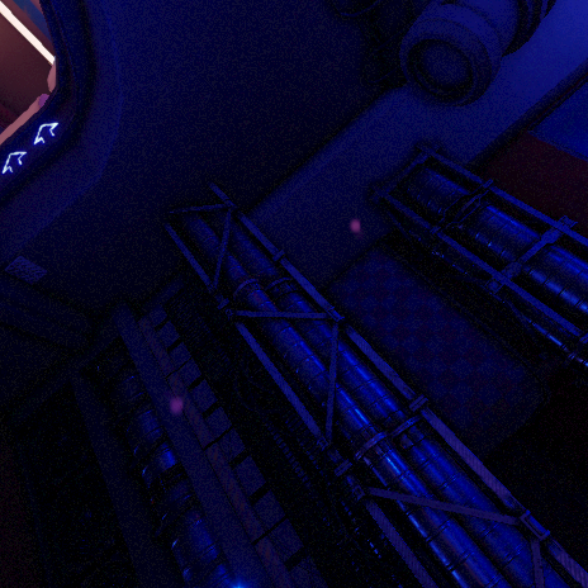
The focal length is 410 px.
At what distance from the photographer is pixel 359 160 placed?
47.8ft

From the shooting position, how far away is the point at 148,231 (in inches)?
506

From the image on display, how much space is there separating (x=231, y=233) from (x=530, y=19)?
9.83 meters

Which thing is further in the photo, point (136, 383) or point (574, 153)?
point (574, 153)

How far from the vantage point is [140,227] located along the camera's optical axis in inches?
496

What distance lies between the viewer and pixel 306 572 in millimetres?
8568

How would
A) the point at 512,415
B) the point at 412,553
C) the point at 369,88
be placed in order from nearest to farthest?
the point at 412,553
the point at 512,415
the point at 369,88

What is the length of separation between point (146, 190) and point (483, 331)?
36.3 feet

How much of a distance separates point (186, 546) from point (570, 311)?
39.4 ft

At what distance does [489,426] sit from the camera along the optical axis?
39.6 ft

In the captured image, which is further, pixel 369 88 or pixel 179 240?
pixel 369 88

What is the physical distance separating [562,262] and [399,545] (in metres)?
8.93

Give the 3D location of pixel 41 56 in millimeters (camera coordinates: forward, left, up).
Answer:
(39587, 25025, 23389)

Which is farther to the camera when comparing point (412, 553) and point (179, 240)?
point (179, 240)

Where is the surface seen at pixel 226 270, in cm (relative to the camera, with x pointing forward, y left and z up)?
(1108, 189, 63)

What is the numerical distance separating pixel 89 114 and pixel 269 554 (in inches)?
497

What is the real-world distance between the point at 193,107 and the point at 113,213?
3808mm

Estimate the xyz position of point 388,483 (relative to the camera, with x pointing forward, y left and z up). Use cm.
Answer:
(753, -174, -353)

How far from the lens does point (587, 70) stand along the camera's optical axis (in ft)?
52.7

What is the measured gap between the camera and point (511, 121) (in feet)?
50.6

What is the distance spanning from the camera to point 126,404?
1233cm

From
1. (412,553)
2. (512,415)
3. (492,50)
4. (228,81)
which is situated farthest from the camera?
(512,415)

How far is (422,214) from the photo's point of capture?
15701 mm
